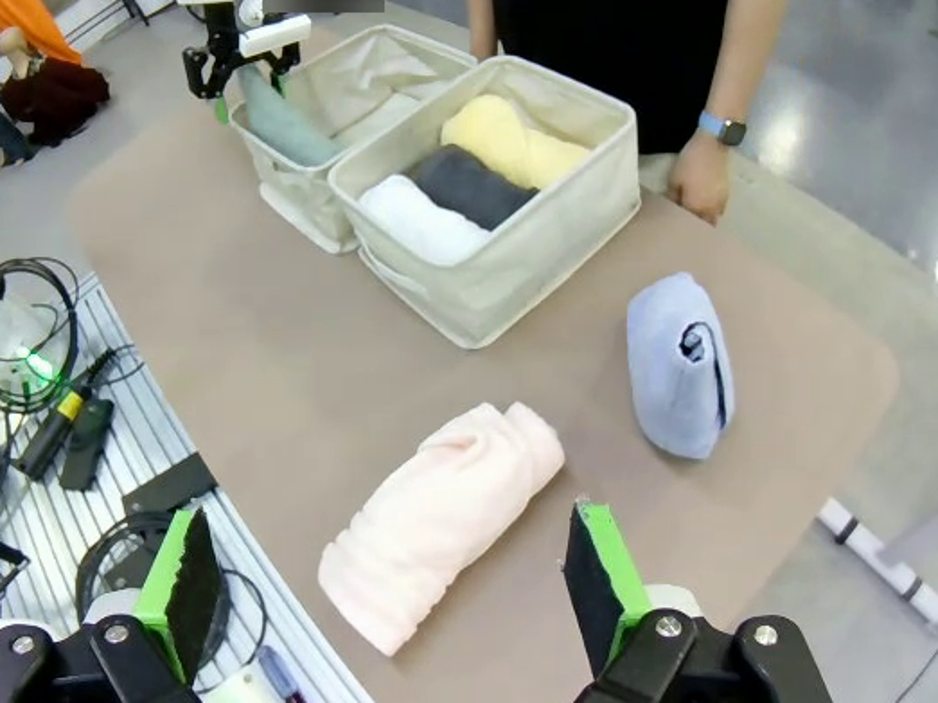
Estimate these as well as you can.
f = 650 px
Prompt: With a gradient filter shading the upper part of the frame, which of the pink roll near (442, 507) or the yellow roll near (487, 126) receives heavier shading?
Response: the yellow roll

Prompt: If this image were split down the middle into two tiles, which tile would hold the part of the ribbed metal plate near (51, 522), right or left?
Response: left

